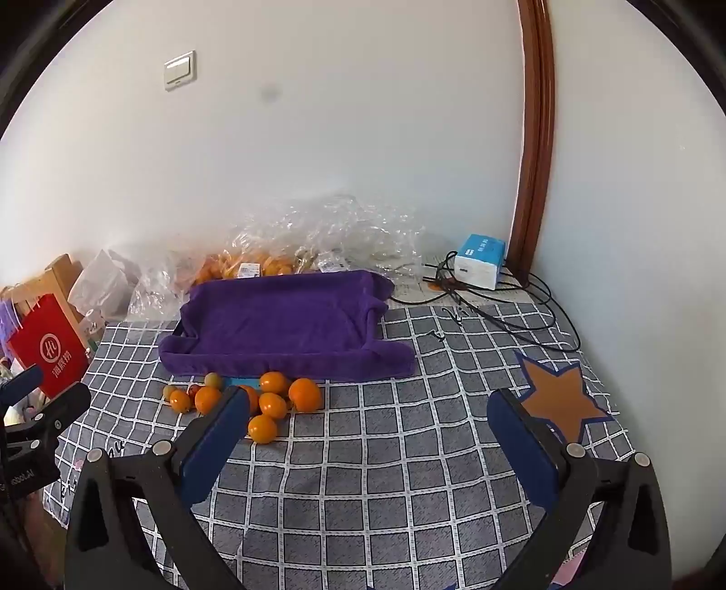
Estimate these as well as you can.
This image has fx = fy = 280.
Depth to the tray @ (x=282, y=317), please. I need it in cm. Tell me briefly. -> Close to 45.6 centimeters.
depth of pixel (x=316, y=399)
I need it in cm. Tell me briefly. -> 31.0 centimeters or so.
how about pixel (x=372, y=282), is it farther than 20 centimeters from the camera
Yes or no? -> Yes
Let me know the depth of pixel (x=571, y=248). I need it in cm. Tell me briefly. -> Somewhere near 45.5 centimeters.
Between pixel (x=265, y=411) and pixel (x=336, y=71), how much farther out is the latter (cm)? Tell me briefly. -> Close to 11.8 centimeters.
